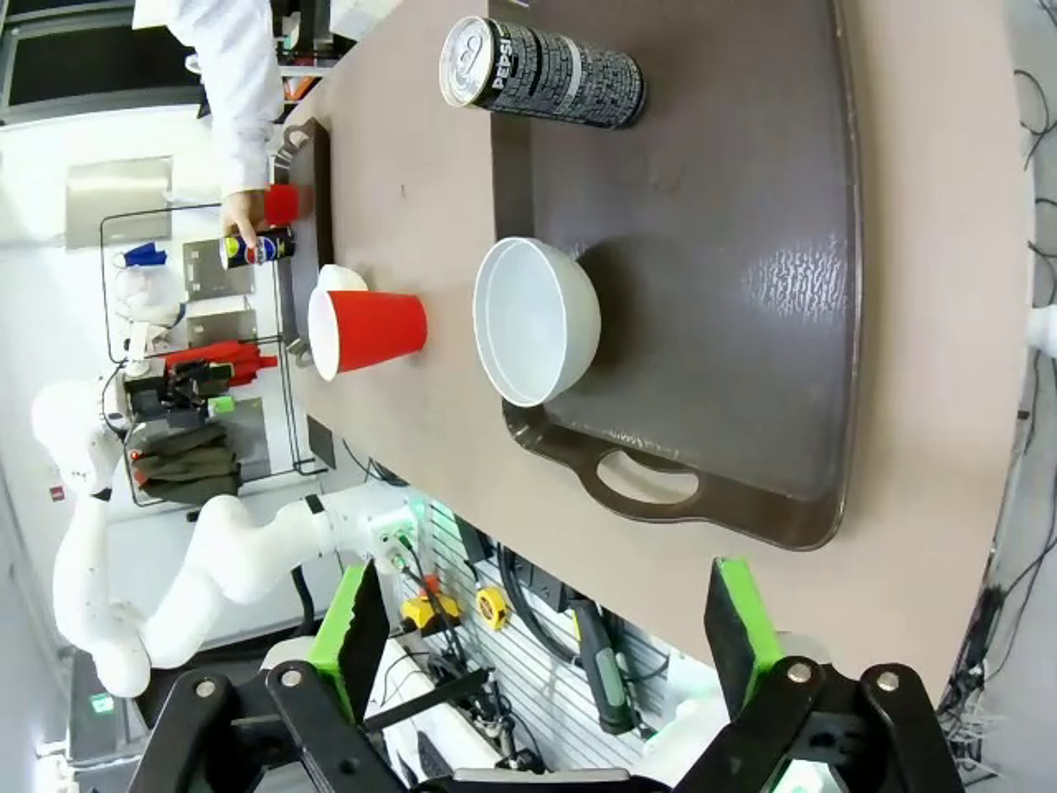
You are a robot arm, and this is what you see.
[request] Is the claim 'the red cup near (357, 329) is not on the left side of the photo' correct?
[reply] no
[request] If only the left half of the picture were kept, would the red cup be cropped out?
[reply] no
